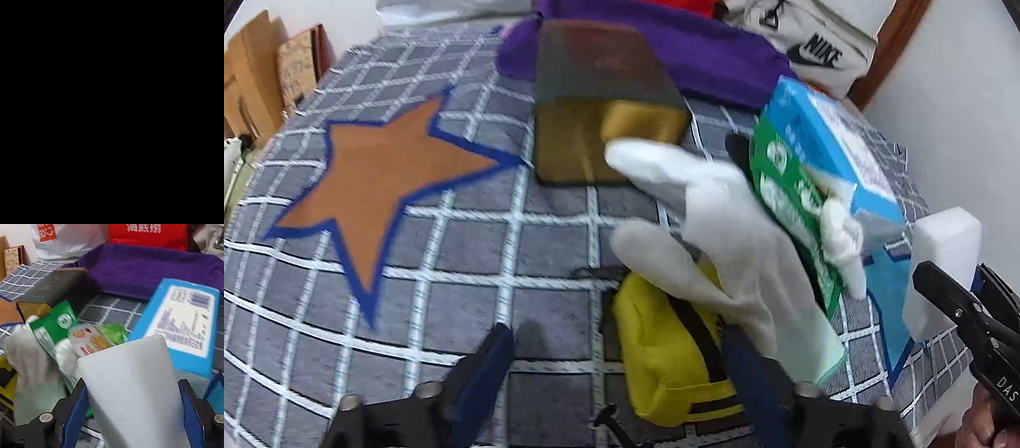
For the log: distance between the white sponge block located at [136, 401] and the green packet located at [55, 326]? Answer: around 15 cm
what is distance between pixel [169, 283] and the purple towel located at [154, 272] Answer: around 16 cm
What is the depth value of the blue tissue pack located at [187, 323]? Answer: around 18 cm
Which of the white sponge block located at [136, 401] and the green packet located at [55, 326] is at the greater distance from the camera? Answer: the green packet
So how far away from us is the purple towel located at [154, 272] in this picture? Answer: around 39 cm
